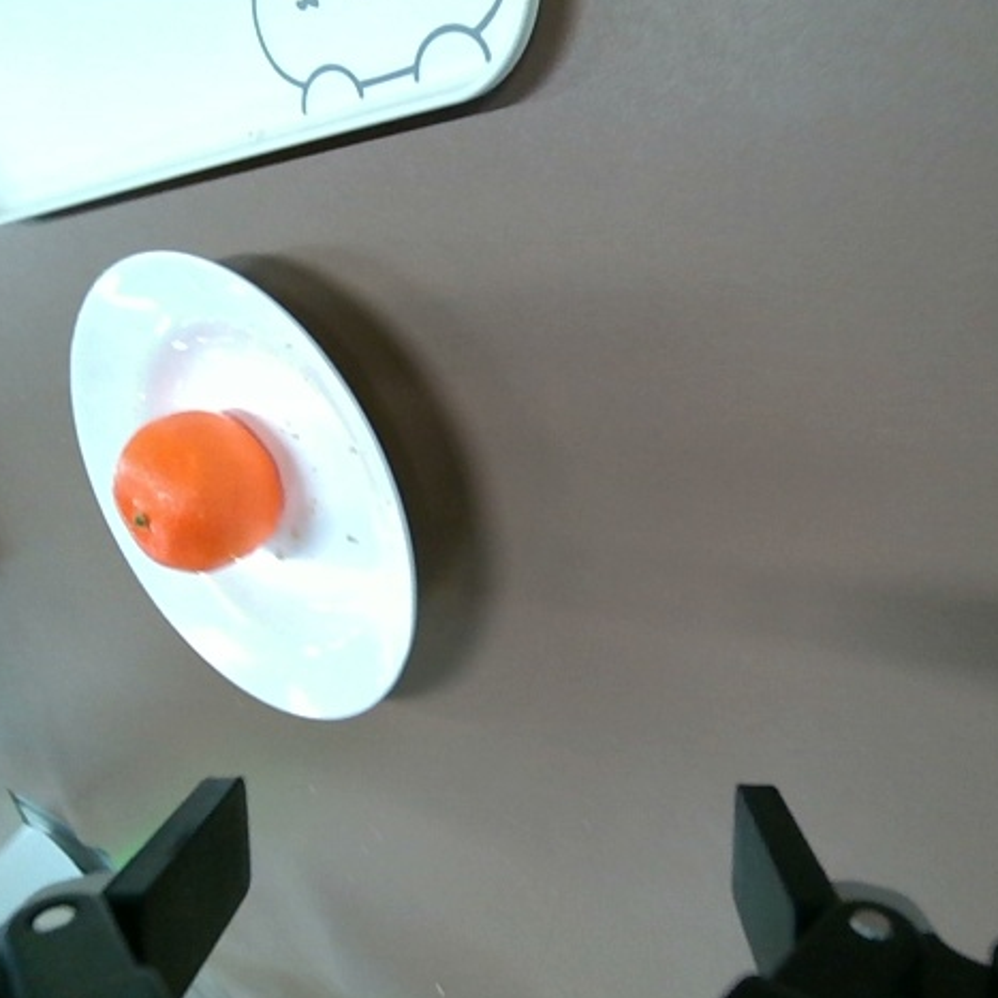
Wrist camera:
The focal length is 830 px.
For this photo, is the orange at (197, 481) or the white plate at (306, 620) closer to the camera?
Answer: orange
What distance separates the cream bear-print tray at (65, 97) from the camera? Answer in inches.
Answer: 14.4
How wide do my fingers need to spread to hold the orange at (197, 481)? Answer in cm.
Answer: 6.5
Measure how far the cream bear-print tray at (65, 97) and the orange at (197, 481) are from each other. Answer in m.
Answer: 0.189
